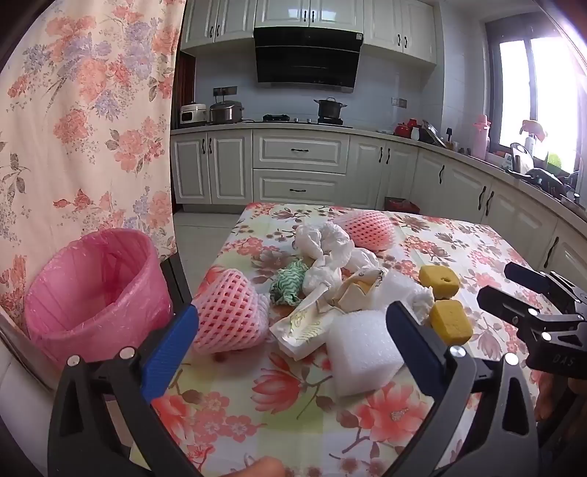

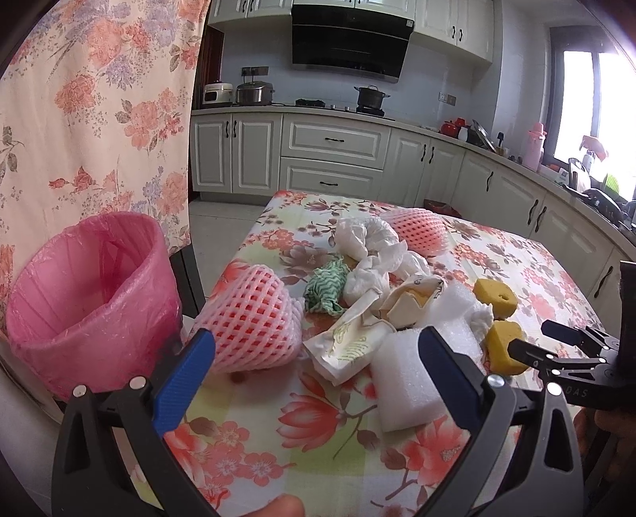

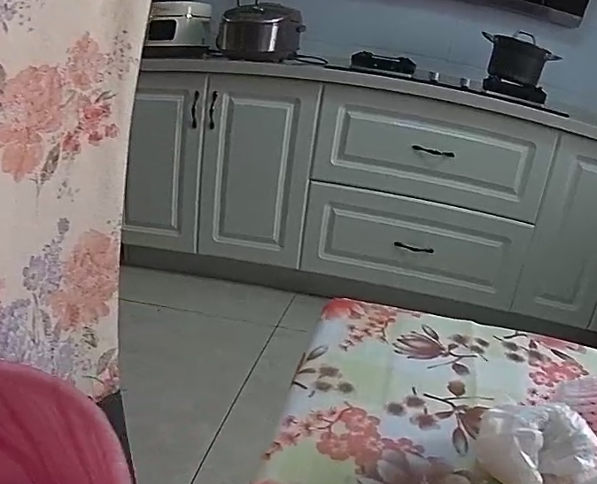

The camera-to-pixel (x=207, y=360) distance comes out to 152.9cm.
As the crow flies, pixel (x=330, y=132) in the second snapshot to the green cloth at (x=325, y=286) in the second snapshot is 155.4cm.
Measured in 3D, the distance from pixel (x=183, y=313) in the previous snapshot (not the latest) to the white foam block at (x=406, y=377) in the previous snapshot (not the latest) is 79.5cm.
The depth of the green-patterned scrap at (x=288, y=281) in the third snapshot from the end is 28.1cm.
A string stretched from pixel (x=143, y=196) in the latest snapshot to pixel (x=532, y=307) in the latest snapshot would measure 143.4cm.
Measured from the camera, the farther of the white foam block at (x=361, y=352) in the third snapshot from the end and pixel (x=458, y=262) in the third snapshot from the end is pixel (x=458, y=262) in the third snapshot from the end.
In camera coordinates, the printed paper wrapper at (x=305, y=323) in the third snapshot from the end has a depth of 23.9cm.
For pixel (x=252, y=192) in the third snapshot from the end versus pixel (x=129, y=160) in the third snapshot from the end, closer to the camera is pixel (x=129, y=160) in the third snapshot from the end.
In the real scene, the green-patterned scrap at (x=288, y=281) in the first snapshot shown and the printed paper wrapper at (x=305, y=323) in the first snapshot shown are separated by 6.2cm, point to point.
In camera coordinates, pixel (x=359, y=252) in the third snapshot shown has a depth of 183.4cm.
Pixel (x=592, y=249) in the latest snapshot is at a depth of 162.5cm.
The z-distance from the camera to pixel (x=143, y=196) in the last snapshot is 196.3cm.
